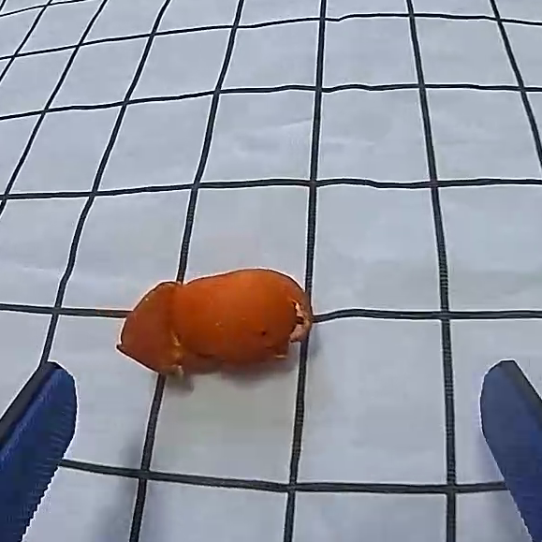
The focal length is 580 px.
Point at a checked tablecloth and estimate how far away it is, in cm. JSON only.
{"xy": [462, 115], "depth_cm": 19.6}
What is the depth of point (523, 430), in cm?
9.4
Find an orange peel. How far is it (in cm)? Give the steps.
Position in the image: (216, 320)
Edges: (119, 333), (311, 312)
Apparent size = √((311 - 119)² + (333 - 312)²) = 193 px
Real size ≈ 4.9 cm
Depth = focal length · real size / apparent size = 580 · 4.9 / 193 = 14.7 cm
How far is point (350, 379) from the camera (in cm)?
14.6
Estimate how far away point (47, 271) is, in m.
0.18
